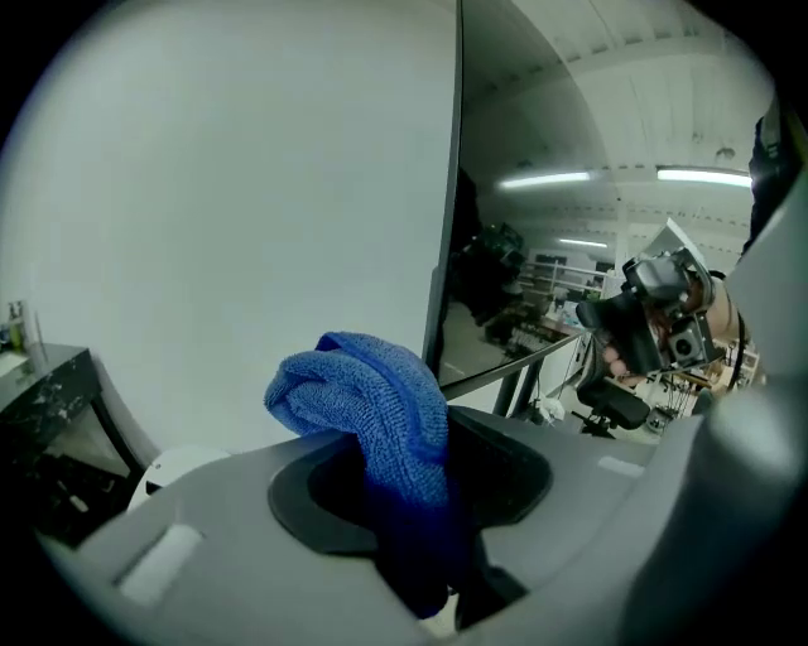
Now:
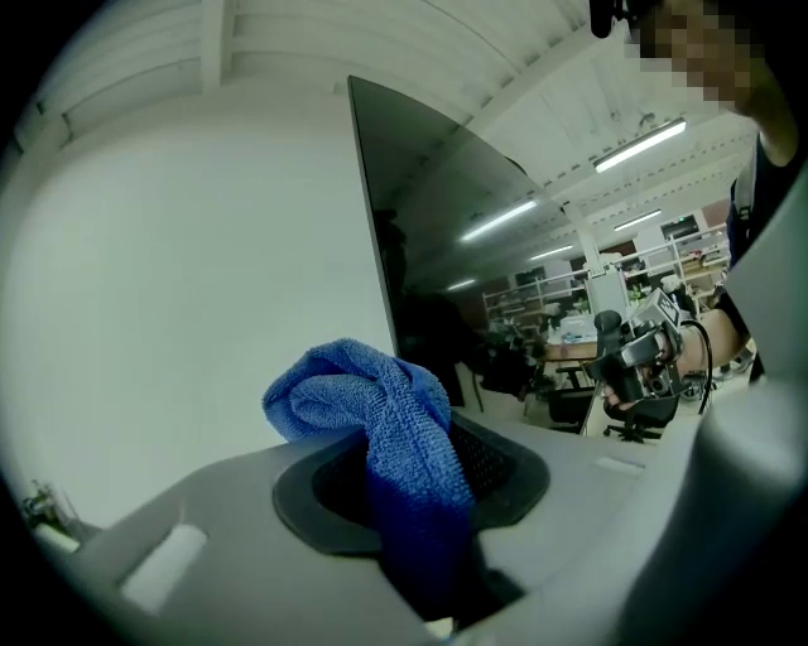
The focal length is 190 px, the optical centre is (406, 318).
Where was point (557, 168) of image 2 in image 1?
[621, 158]
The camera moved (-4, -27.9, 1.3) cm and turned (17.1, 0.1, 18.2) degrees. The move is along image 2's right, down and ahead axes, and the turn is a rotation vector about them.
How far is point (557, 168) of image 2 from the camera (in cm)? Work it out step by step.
In image 1: (621, 158)
Lens distortion: too large to triangulate
Depth by eye ~ 161.9 cm
